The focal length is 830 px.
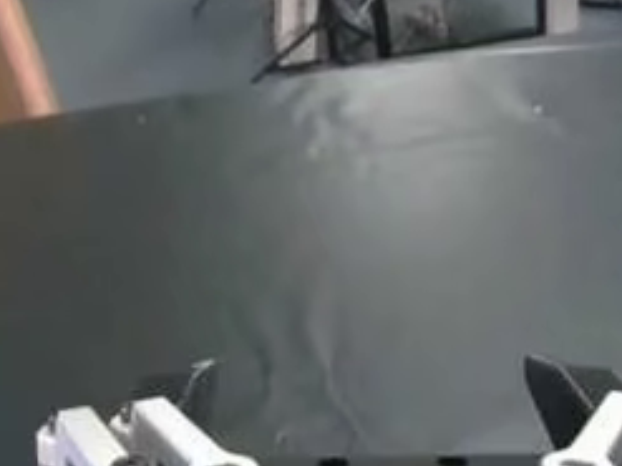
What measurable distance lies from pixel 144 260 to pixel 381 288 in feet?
0.45

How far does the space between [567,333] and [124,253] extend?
244 mm

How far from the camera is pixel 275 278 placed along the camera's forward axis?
1.409 ft

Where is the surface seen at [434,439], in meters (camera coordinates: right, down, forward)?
(0.048, 0.080, 0.327)

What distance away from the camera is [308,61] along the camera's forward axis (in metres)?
2.62

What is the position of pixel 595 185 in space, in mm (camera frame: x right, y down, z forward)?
(157, -27, 453)

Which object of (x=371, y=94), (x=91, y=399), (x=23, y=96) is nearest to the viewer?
(x=91, y=399)

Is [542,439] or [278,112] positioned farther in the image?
[278,112]

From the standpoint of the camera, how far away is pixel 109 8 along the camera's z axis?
3579mm

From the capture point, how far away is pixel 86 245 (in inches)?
19.03

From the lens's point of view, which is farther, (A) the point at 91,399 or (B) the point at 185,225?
(B) the point at 185,225

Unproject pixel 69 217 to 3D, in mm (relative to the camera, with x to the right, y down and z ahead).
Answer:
(-147, -10, 511)

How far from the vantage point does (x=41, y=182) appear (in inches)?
21.94

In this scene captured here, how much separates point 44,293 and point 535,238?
26.1cm

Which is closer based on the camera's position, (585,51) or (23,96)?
(585,51)

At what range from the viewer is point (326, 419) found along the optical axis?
1.132 ft

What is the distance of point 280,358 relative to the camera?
0.38 m

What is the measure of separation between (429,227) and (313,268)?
0.219 ft

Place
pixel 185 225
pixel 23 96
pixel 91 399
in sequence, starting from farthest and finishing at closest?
pixel 23 96, pixel 185 225, pixel 91 399

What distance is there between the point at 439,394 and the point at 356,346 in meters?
0.05

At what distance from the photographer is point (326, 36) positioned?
2.50m

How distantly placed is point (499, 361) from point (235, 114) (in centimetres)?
31.0

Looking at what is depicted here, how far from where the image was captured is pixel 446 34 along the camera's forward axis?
9.025 feet
